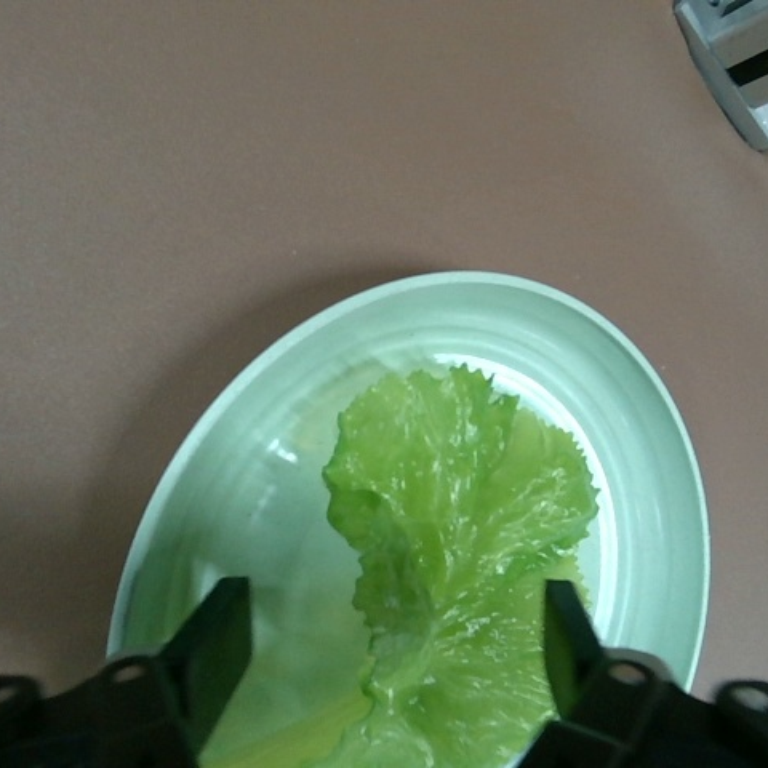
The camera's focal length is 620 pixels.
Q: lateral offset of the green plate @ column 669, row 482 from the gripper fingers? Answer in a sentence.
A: The lateral shift required before the jaws line up with the green plate @ column 669, row 482 is 0.094 m right.
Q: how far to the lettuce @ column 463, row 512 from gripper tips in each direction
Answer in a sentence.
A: The hand-frame displacement from the fingertips to the lettuce @ column 463, row 512 is 0.018 m right, 0.025 m up and 0.018 m forward.
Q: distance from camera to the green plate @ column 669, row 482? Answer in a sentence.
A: The image puts the green plate @ column 669, row 482 at a depth of 0.221 m.
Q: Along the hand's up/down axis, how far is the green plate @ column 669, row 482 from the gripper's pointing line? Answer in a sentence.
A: The up/down offset of the green plate @ column 669, row 482 from the tool axis, in the gripper's own frame, is 0.024 m up.
